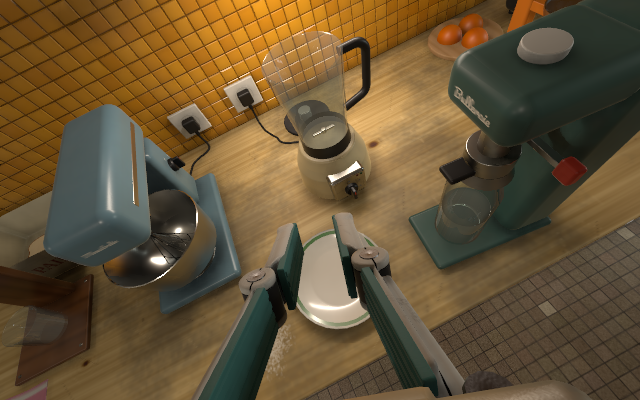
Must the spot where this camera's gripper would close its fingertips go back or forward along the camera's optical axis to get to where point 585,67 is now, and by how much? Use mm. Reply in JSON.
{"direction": "forward", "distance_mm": 42}

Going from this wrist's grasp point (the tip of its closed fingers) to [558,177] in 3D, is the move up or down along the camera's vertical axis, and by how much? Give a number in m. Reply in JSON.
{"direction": "up", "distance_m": 0.053}

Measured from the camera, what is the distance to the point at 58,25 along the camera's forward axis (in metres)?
0.53

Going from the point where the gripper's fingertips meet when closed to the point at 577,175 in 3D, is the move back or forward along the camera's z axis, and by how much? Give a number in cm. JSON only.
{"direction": "forward", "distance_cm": 10.2}

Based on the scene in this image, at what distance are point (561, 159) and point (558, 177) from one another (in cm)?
1.9

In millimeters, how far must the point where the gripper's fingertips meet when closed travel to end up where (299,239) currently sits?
17

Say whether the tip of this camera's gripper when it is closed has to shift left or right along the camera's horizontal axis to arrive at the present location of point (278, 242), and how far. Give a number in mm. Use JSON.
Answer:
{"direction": "left", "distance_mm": 23}

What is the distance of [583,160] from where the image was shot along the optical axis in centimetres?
31.8

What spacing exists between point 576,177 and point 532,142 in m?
0.06

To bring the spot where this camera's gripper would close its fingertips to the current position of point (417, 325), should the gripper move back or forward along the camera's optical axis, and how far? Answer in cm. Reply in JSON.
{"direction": "back", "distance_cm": 8.1}

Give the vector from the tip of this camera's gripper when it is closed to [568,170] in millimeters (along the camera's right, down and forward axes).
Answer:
(253, -59, 107)

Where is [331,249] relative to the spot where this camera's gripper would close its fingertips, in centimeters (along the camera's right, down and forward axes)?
(2.6, 7.5, 40.6)

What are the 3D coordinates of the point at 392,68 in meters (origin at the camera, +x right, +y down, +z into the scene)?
(0.218, -0.396, 0.822)

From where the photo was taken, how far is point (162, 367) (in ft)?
1.78

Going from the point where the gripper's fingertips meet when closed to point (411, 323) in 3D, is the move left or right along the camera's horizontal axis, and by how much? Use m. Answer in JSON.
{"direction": "right", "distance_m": 0.029}

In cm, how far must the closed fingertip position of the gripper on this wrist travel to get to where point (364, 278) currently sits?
6.2

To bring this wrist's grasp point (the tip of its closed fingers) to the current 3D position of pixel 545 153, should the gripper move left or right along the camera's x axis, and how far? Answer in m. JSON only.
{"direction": "right", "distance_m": 0.247}

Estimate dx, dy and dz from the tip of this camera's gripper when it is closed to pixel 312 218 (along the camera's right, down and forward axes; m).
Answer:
(-0.016, 0.014, 0.460)

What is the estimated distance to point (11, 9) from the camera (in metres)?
0.49

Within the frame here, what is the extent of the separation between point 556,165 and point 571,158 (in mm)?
14
